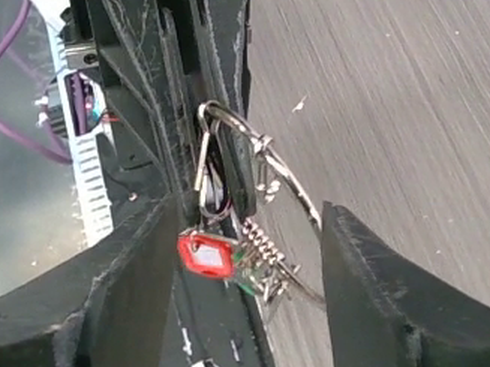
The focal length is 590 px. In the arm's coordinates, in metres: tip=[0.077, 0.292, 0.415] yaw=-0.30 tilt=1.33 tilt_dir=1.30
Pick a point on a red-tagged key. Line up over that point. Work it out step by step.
Red-tagged key: at (206, 253)
Where the gripper would land: (305, 365)
Gap right in the image ≈ -0.028 m
Gap up in the image ≈ 0.015 m
Image right, in the arm's axes = (cos(yaw), sin(yaw)) = (cos(-0.30), sin(-0.30)) = (0.955, -0.296)
Image up, in the arm's axes = (-sin(yaw), cos(yaw)) = (0.296, 0.955)
Move = gap right × image right + gap up × image up = -0.028 × (0.955, -0.296) + 0.015 × (0.296, 0.955) = (-0.022, 0.023) m
Target = tip + move = (0.077, 0.292) + (-0.022, 0.023) = (0.055, 0.315) m
Length of the move = √((-0.022)² + 0.023²) = 0.032 m
Lined up before the move (within 0.02 m)? 0.032 ≥ 0.02, so no
